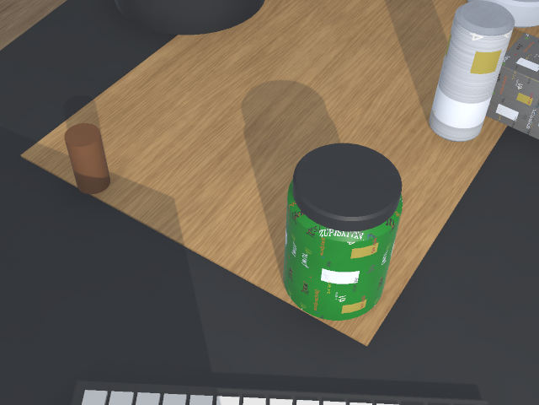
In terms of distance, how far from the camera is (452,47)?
63.8cm

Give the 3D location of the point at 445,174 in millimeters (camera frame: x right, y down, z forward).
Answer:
(171, -27, 674)

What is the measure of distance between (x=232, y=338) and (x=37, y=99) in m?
0.364

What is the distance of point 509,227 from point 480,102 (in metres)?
0.124

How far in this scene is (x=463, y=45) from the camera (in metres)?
0.625

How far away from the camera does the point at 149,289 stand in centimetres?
57.9

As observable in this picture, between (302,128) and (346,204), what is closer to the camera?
(346,204)

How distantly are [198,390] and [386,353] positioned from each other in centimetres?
14.9

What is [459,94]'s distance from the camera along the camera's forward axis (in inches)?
25.93

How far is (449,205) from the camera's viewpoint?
0.646 m

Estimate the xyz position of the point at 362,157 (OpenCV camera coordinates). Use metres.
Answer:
(0.068, -0.033, 0.507)

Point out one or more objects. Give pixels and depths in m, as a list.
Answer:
- cylinder (88, 158): 0.614 m
- jar (340, 229): 0.476 m

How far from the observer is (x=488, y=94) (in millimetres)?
661

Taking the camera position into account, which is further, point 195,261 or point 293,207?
point 195,261

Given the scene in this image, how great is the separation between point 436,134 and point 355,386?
0.987 feet

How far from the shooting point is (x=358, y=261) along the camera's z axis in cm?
49.7

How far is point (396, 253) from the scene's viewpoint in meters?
0.606

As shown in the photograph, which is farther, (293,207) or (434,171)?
(434,171)
